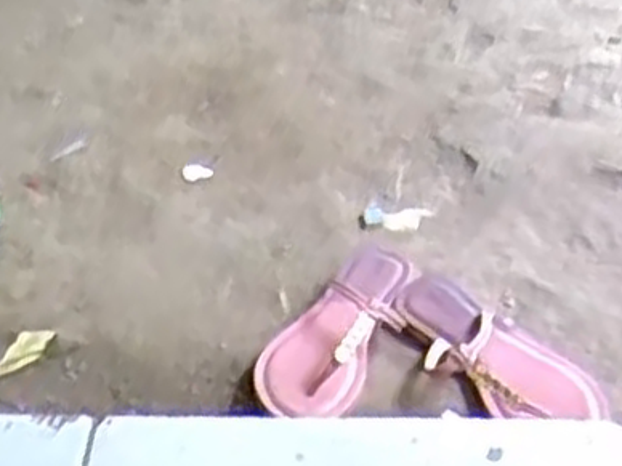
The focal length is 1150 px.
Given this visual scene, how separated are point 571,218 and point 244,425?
0.450 meters

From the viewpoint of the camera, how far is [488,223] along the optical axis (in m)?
1.164

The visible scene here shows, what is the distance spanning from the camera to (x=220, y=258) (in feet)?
3.638

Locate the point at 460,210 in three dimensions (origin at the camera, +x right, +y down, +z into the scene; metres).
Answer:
(0.154, -0.023, 1.179)

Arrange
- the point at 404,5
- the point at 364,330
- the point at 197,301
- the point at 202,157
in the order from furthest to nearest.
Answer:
1. the point at 404,5
2. the point at 202,157
3. the point at 197,301
4. the point at 364,330

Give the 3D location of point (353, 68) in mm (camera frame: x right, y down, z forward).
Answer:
(52, -203, 1408)

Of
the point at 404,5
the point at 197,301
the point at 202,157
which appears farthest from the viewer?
the point at 404,5

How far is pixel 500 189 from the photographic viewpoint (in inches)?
47.95

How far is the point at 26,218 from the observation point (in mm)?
1153

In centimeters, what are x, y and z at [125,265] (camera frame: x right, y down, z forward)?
(-17.7, 3.1, 109.9)

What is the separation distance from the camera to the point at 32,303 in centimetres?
103.5

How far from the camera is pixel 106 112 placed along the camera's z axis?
131.7 cm

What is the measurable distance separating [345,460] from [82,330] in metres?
0.335

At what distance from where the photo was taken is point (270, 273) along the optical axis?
42.42 inches

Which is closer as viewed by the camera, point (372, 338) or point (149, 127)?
point (372, 338)

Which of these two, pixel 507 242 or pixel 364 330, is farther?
pixel 507 242

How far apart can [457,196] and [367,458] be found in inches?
18.97

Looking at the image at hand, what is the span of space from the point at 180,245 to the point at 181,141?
17.8 cm

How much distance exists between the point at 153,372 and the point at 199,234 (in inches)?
8.36

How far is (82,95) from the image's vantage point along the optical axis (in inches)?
54.76

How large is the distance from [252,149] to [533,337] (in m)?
0.418

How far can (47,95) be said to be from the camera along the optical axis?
1.374 metres
